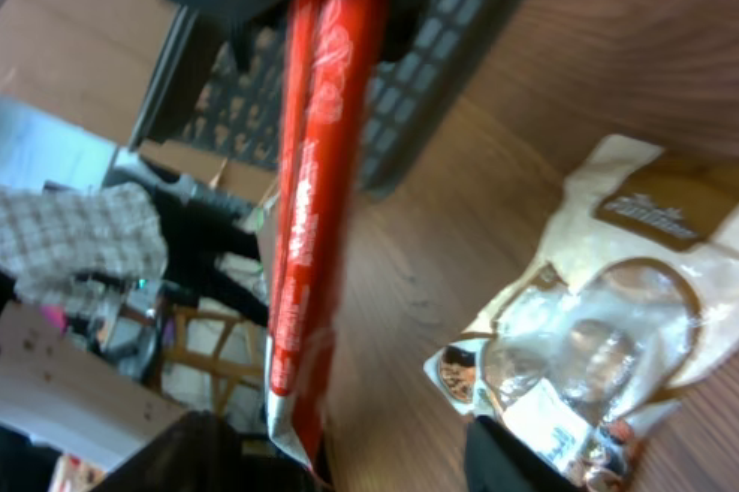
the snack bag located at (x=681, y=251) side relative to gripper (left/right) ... right
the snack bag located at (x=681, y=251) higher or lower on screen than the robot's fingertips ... higher
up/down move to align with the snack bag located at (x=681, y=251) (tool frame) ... down 0.031 m
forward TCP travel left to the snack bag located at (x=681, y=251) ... 0.162 m
